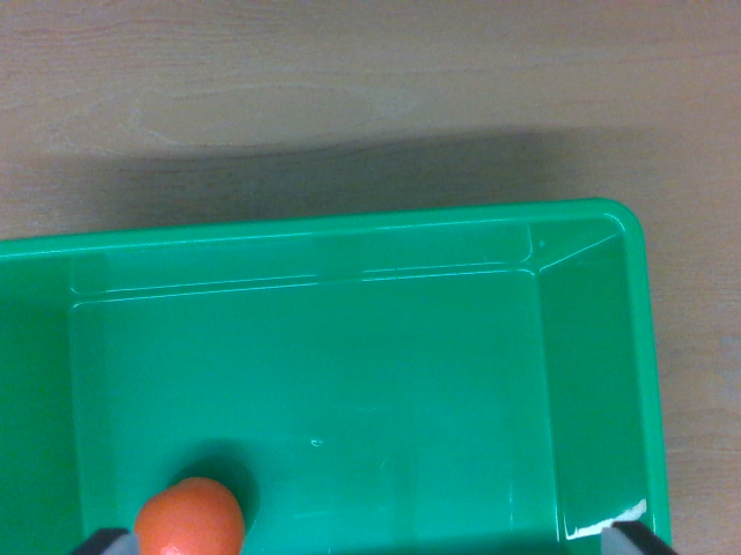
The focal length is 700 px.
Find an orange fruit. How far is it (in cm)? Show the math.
Pixel: (192, 522)
Endpoints: (137, 516), (242, 516)
Size in the image = 242 - 137 = 105 px
True size ~ 6.8 cm
Depth = focal length * true size / size in the image = 700 * 6.8 / 105 = 45.3 cm
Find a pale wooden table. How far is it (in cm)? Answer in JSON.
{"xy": [347, 81], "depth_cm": 53.6}
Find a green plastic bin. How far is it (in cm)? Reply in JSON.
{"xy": [347, 226], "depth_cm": 39.6}
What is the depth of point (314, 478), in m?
0.520
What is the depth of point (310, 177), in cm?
53.2
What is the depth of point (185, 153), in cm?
53.1
